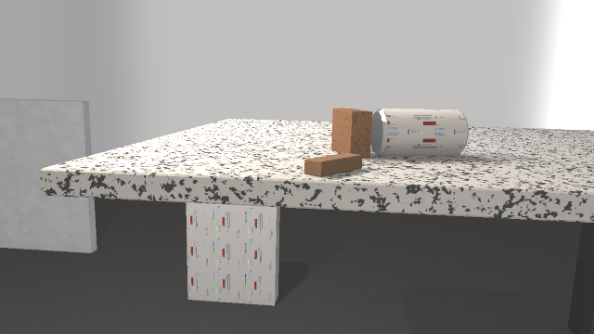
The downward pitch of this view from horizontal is 10 degrees.
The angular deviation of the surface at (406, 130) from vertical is 11 degrees.
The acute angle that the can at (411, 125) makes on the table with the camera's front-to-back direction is 82 degrees.
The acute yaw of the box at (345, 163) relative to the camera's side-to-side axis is 49 degrees.
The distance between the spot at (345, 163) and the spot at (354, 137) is 0.106m.
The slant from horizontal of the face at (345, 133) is 90 degrees.
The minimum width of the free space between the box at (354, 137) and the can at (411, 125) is 0.015m.
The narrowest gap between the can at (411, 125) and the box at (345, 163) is 0.087m.
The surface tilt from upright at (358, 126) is 0 degrees.
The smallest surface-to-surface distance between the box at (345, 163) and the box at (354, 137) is 0.062m.
